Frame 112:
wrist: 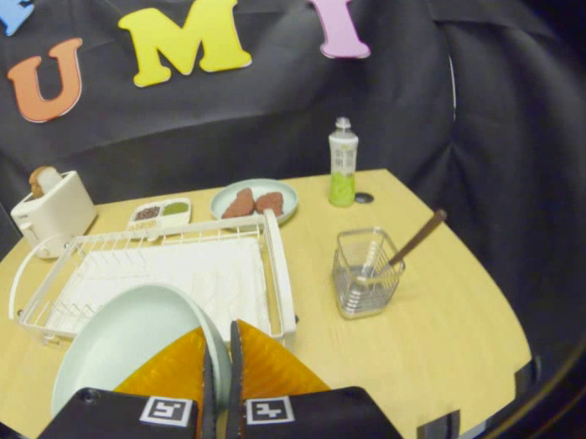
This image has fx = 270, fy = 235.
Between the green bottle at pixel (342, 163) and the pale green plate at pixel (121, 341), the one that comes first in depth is the pale green plate.
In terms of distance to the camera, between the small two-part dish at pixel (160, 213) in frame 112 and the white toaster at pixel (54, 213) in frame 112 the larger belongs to the small two-part dish.
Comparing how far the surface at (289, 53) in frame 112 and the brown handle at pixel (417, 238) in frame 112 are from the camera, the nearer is the brown handle at pixel (417, 238) in frame 112.
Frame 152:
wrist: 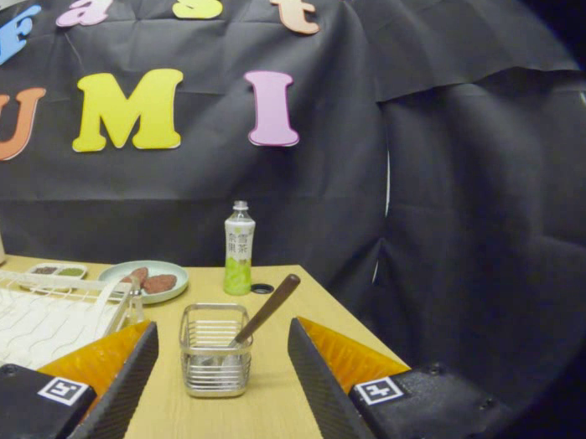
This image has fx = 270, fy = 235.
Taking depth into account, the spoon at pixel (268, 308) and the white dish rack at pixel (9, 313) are 46 centimetres apart.
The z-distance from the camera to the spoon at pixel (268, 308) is 23 centimetres.
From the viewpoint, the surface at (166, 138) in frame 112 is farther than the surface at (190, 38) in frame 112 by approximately 16 centimetres.
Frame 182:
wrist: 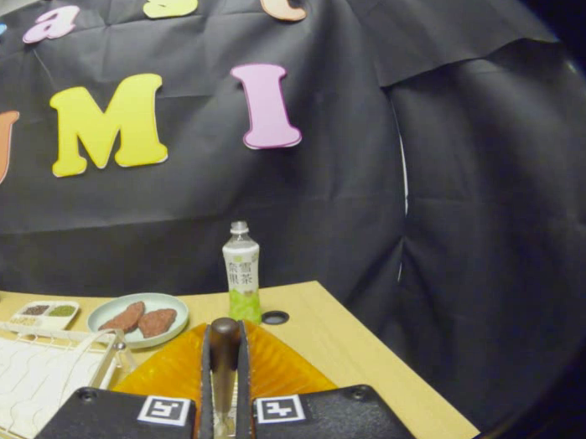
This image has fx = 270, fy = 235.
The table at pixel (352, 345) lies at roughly 37 centimetres from the camera.
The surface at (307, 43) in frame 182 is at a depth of 69 centimetres.
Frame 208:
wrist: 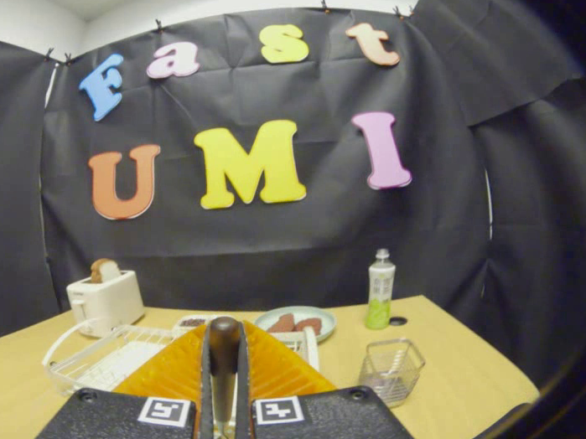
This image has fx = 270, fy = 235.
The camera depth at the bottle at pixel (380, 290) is 57 centimetres.
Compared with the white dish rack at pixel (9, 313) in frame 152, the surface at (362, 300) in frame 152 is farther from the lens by 75 centimetres.
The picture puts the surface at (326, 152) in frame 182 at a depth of 76 centimetres.
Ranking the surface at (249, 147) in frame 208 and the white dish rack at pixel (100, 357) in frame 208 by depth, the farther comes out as the surface at (249, 147) in frame 208.
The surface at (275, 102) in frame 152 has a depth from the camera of 79 centimetres.
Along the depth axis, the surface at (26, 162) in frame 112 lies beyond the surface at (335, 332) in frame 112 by 24 centimetres.
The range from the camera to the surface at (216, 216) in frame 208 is 87 centimetres.
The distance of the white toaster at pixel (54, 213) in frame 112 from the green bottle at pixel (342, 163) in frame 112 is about 66 centimetres.
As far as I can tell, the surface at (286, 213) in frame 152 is 86 centimetres from the camera.
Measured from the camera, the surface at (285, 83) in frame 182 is 69 centimetres away.
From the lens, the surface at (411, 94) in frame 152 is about 73 centimetres away.
